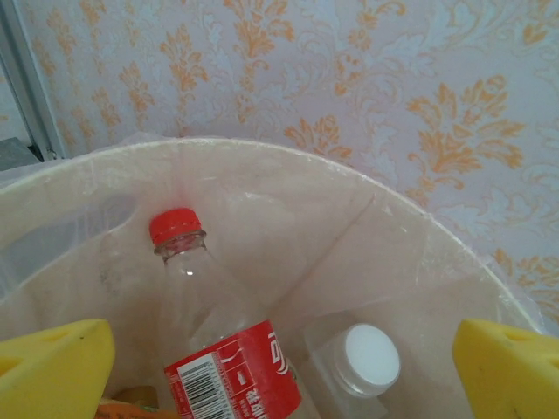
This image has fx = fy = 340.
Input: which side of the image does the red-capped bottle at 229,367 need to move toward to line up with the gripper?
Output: Right.
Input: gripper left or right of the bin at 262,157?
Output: Right.
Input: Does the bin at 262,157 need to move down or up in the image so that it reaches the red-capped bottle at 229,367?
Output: Down.
